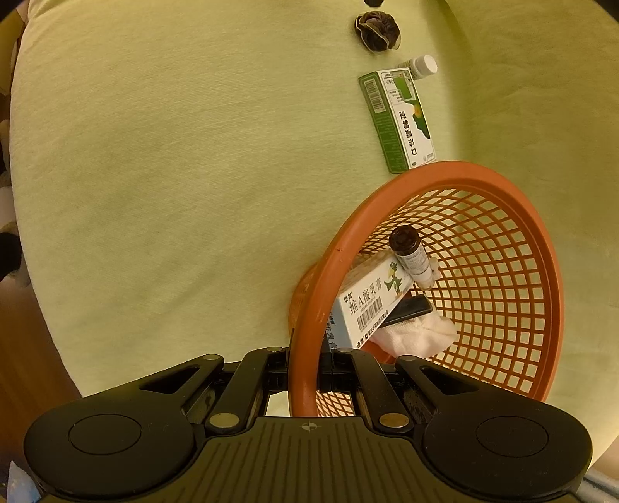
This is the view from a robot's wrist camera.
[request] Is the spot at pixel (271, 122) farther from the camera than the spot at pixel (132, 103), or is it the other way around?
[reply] The spot at pixel (271, 122)
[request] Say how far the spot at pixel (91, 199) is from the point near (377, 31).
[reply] ~29.7 cm
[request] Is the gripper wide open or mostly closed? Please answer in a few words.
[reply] Mostly closed.
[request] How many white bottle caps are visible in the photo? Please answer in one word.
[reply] One
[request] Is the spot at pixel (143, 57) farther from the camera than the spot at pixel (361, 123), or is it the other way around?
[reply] The spot at pixel (361, 123)
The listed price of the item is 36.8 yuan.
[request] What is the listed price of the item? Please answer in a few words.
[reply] 36.8 yuan
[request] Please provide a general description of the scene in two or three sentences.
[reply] An orange plastic basket with a lattice pattern rests on a surface covered with yellow-green cloth. It holds packaging with printed text, a small brown bottle and a crumpled white item, among other things. Further small items lie on the cloth beyond the basket.
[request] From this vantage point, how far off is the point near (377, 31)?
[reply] ~21.5 cm
